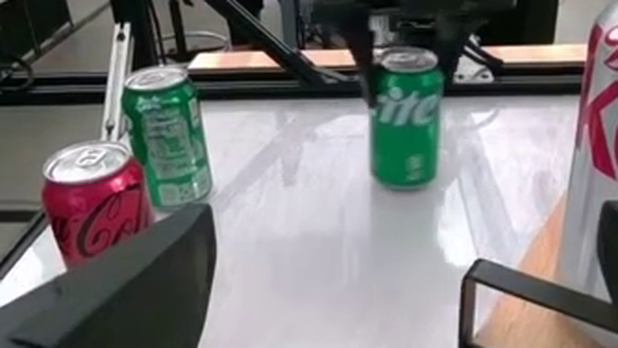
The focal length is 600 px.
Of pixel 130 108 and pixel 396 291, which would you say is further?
pixel 130 108

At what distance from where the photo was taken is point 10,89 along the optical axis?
0.879 meters

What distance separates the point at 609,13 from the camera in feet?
0.544

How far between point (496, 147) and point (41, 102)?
63.2cm

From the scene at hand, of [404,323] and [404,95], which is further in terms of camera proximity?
[404,95]

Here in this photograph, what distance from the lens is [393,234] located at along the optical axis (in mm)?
538

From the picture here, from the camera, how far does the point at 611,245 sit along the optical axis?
0.328 feet

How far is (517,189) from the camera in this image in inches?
22.79

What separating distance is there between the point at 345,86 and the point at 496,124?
21.6 centimetres

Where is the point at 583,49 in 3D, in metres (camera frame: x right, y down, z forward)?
(0.428, -0.194, 0.886)

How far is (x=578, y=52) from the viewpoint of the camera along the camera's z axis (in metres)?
0.871

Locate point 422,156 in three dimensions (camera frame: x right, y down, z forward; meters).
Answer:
(0.112, -0.017, 0.577)

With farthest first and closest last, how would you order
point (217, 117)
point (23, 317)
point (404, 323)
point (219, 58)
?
point (219, 58), point (217, 117), point (404, 323), point (23, 317)

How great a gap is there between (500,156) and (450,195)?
0.326ft

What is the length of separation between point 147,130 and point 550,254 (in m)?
0.385

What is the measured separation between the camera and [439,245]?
0.518 meters

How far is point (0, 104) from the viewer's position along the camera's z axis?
0.884 m
